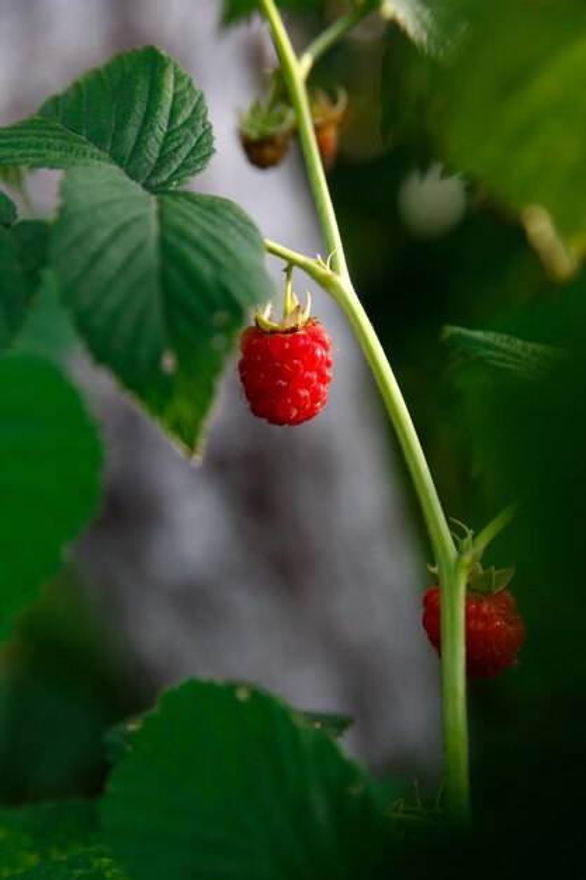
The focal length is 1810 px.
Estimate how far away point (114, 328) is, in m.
0.273
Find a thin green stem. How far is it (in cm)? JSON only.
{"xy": [401, 428], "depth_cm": 31.5}
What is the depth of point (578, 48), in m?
0.247
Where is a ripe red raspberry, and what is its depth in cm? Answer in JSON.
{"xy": [285, 371], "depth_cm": 36.2}
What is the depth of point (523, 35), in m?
0.242
